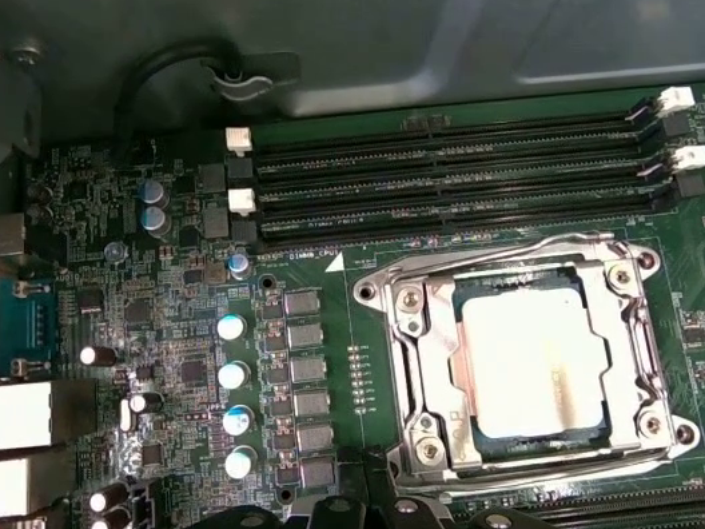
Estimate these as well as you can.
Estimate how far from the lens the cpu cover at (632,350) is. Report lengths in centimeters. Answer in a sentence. I'd estimate 17.0 cm.
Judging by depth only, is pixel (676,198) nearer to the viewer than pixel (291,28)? No.
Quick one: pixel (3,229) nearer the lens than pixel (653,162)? Yes.
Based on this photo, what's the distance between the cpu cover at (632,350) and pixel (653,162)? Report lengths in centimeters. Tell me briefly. roughly 6.3 cm
